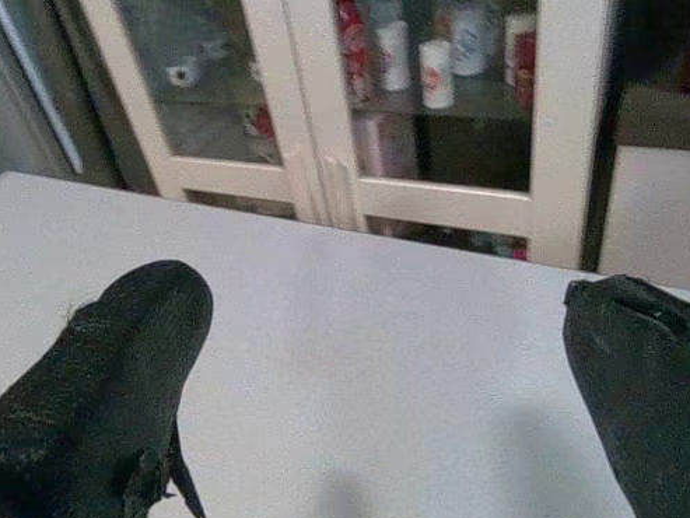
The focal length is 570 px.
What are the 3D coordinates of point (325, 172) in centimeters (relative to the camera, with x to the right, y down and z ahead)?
(-2.8, -12.4, 82.2)

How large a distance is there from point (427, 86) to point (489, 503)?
0.597 metres

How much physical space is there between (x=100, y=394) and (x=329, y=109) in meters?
0.728

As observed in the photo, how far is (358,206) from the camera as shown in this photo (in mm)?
834

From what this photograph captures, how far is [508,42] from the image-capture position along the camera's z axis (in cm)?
63.2

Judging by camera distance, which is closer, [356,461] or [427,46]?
[356,461]

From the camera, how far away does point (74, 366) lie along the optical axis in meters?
0.066

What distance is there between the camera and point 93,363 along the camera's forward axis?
67 mm

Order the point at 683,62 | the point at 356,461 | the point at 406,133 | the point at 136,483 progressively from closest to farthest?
the point at 136,483 → the point at 356,461 → the point at 683,62 → the point at 406,133

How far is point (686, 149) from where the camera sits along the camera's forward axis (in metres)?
0.596

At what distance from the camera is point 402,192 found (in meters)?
0.787

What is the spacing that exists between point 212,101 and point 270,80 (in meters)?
0.153

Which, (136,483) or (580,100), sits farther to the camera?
(580,100)

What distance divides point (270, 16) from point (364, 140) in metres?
0.202

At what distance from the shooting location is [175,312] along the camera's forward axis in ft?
0.284

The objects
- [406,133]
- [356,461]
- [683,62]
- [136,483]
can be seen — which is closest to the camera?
[136,483]

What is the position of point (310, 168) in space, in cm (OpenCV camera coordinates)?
(-5.1, -13.1, 82.9)

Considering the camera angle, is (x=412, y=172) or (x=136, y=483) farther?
(x=412, y=172)

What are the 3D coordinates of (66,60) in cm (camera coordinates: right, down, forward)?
(-57.2, -40.7, 115.5)

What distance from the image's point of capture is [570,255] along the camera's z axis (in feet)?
2.358

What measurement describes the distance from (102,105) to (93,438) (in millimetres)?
1182

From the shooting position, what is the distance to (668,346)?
75 mm

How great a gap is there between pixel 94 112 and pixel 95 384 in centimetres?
131.5
